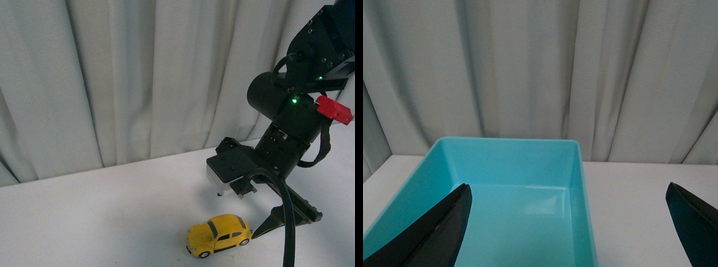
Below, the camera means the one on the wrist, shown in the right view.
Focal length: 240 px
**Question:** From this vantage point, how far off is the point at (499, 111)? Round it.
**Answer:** 18 inches

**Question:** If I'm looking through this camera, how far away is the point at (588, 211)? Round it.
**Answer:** 11 inches

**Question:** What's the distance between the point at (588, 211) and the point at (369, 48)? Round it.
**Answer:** 17 inches

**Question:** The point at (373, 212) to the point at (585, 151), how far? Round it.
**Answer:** 16 inches

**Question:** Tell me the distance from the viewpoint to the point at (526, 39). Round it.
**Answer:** 15 inches

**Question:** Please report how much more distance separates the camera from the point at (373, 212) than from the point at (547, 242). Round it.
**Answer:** 2 inches

